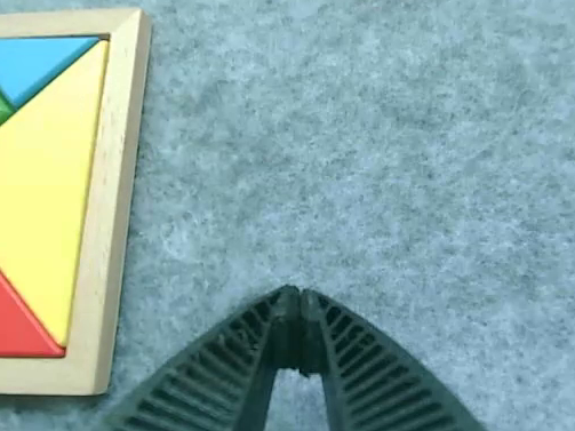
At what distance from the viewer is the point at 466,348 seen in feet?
0.444

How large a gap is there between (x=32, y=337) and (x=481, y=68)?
0.150 m

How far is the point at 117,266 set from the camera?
0.154 meters

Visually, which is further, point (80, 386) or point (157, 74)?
point (157, 74)

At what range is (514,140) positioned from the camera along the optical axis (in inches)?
5.73

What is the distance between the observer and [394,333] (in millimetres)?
140

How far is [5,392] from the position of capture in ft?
0.481

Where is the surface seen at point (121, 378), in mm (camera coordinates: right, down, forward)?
(-46, 46, 151)

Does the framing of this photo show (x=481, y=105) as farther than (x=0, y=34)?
No

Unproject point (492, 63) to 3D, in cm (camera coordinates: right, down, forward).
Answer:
(6.2, -4.6, 15.2)

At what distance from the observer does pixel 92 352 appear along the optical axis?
5.72 inches

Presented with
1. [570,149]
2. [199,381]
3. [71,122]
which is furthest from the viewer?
[71,122]

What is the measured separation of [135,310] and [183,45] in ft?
0.283

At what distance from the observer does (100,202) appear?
155mm

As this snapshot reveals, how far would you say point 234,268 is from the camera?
0.499 feet

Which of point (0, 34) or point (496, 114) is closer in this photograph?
point (496, 114)

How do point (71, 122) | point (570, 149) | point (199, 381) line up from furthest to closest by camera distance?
point (71, 122) → point (570, 149) → point (199, 381)

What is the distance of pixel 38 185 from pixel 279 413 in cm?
9.6

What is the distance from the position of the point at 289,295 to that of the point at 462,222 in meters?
0.057

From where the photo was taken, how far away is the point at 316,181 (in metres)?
0.154

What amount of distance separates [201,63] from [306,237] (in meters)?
0.068

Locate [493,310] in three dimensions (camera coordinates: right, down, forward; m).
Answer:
(0.056, 0.026, 0.136)

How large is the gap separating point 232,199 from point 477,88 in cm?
8.1
